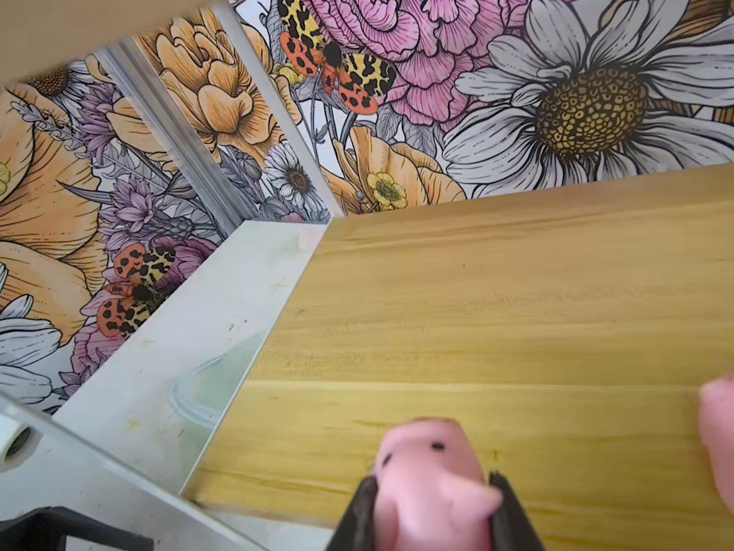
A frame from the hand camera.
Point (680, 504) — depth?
12.2 cm
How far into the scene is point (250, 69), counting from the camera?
27.5 cm
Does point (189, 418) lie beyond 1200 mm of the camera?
no
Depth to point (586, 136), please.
37.9 cm
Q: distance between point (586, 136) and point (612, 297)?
26.1 cm
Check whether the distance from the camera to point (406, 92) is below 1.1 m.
yes
